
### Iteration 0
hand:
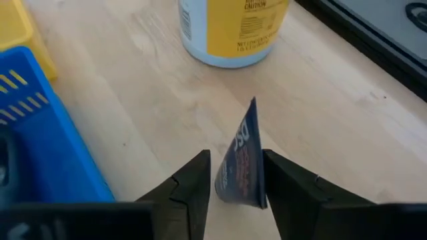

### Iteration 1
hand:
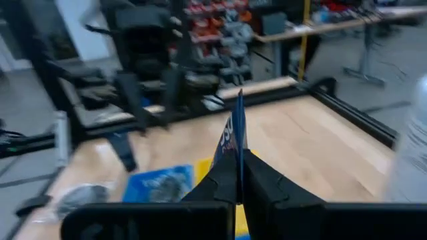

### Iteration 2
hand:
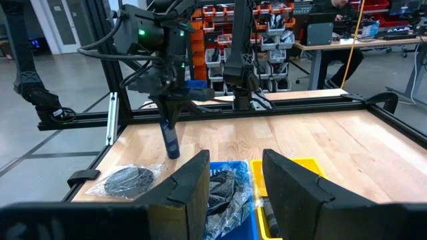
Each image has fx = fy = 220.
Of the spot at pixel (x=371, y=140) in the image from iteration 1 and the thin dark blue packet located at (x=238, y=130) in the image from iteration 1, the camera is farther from the spot at pixel (x=371, y=140) in the image from iteration 1.
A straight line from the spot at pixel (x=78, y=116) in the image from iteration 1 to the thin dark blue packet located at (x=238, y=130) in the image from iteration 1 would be 656 millimetres long.
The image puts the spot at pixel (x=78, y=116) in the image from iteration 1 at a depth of 615 millimetres.
